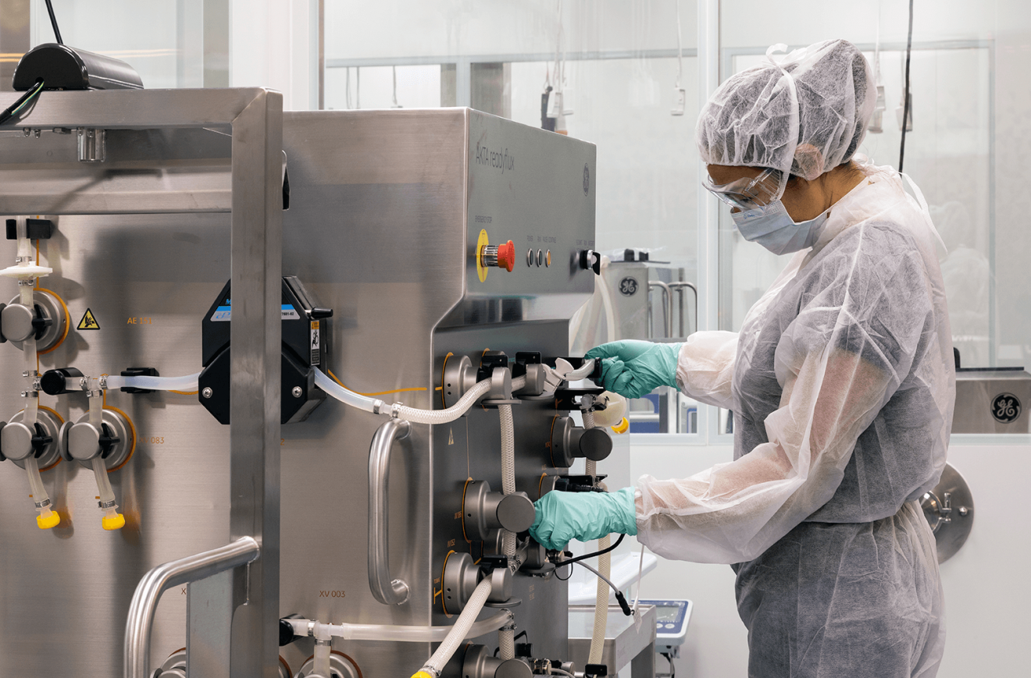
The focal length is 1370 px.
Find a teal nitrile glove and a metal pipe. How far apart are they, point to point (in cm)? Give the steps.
Teal nitrile glove: at (583, 516), depth ≈ 175.2 cm
Metal pipe: at (382, 515), depth ≈ 145.8 cm
Difference in the image plane ≈ 23.3 cm
Depth difference = 175.2 - 145.8 = 29.4 cm
Straight-line distance = sqrt(difference in the image plane^2 + depth difference^2) = sqrt(23.3^2 + 29.4^2) = 37.5 cm
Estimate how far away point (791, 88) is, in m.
1.78
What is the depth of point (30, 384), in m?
1.62
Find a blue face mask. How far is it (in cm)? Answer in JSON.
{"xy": [779, 228], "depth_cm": 184.4}
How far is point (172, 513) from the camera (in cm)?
161.4
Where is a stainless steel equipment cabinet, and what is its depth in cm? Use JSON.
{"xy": [401, 344], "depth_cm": 153.2}
